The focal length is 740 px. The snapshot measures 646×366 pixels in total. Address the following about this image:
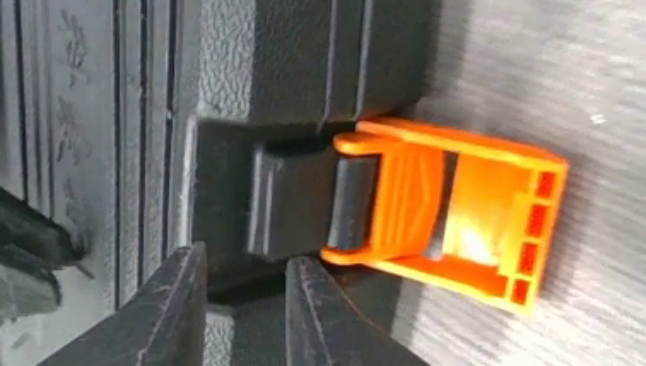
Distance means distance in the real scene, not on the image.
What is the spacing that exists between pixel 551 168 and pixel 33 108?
5.81 inches

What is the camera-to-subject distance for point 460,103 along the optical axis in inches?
7.30

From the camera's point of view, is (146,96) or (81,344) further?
(146,96)

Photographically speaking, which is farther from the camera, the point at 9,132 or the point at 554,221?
the point at 9,132

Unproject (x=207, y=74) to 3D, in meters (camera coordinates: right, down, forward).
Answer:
(-0.024, -0.022, 0.151)

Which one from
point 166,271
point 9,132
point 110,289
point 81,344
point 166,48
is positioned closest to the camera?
point 81,344

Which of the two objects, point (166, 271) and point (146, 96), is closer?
point (166, 271)

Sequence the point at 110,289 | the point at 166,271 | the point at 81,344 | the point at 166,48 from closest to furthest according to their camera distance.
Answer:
1. the point at 81,344
2. the point at 166,271
3. the point at 166,48
4. the point at 110,289

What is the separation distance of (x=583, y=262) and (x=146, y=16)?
11.2 centimetres

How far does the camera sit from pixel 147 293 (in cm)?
11.3

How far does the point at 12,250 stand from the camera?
191mm

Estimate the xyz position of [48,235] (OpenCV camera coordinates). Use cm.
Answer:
(-7.8, 1.5, 20.4)

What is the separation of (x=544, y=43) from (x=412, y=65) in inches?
1.14

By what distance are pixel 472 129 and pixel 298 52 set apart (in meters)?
0.054

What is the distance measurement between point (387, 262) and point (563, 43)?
6.3 centimetres

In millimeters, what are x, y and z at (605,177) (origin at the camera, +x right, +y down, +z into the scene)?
(59, -1, 162)

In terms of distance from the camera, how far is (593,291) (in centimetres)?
16.8

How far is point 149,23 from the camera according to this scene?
0.163 metres

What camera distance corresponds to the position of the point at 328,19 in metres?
0.155

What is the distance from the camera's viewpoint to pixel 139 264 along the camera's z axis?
184 millimetres

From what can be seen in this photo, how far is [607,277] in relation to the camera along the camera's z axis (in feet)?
0.541

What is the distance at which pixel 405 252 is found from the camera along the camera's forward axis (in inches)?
7.19

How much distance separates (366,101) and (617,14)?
0.176 ft
